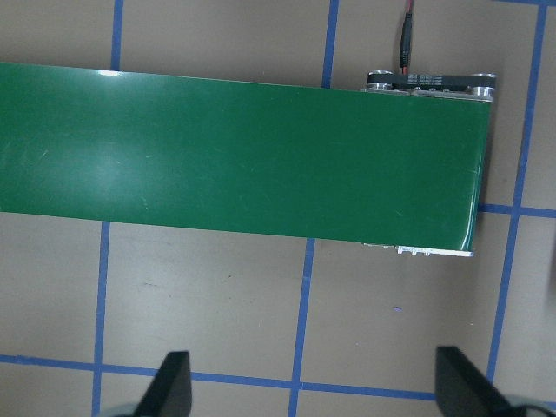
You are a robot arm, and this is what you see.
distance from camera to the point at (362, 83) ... 17.8 inches.
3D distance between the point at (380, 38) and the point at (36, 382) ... 22.8 inches.
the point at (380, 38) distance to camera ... 17.7 inches.
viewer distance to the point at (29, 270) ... 18.7 inches.
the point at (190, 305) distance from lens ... 18.9 inches.
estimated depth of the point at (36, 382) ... 19.3 inches.
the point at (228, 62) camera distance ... 17.7 inches.
